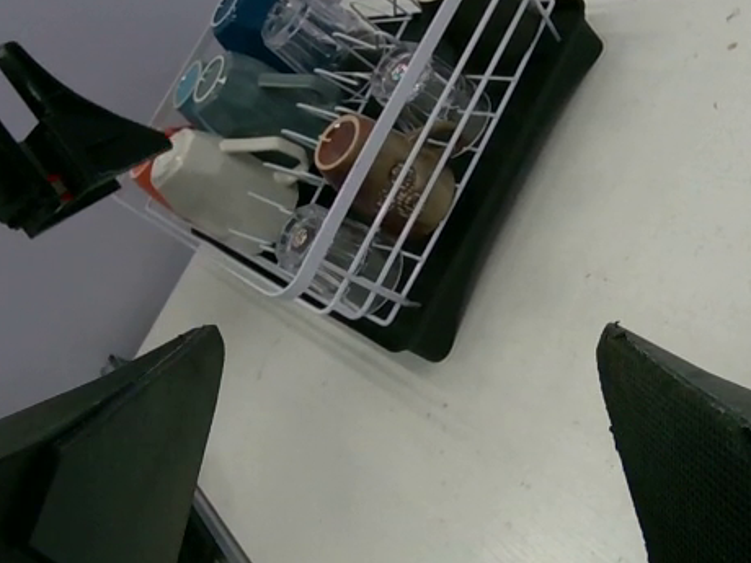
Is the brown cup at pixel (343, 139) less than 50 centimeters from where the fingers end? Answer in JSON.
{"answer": true}

